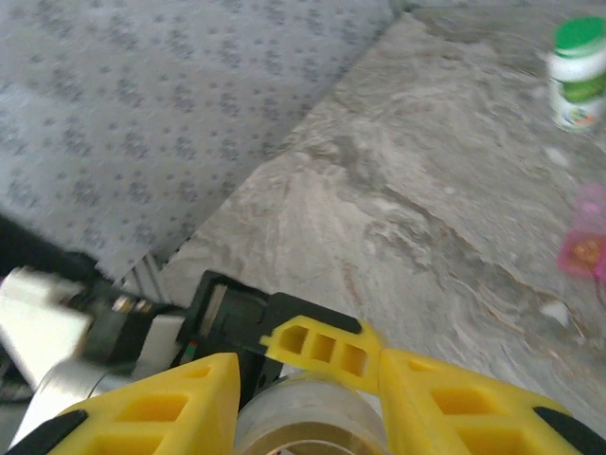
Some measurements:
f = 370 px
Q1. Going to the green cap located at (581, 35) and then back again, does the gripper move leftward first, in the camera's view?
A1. No

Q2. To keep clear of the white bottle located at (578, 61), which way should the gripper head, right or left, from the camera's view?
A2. Left

